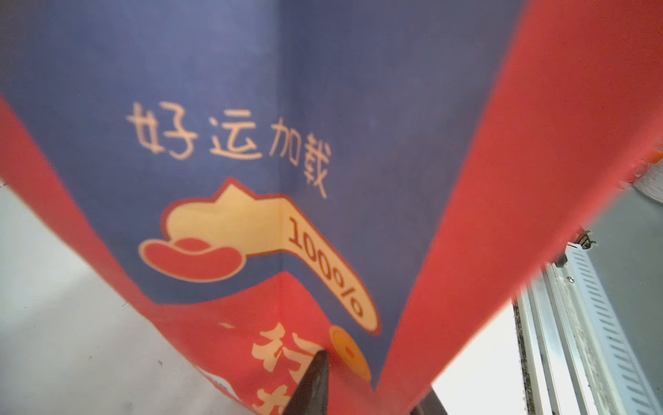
<question>What's the 3D distance the spot at (265, 265) to the spot at (134, 137)?</question>
<answer>5.4 centimetres</answer>
<question>What's the depth of the spot at (93, 283) in this frame?</question>
<answer>25.1 centimetres</answer>
<question>Estimate the camera's range to the spot at (265, 265).</question>
<answer>9.2 centimetres</answer>
<question>what is distance of the spot at (192, 374) to the camera</question>
<answer>20.9 centimetres</answer>
<question>Report the point-to-point distance between the spot at (536, 396) and the spot at (502, 400).</question>
<answer>4.2 centimetres</answer>
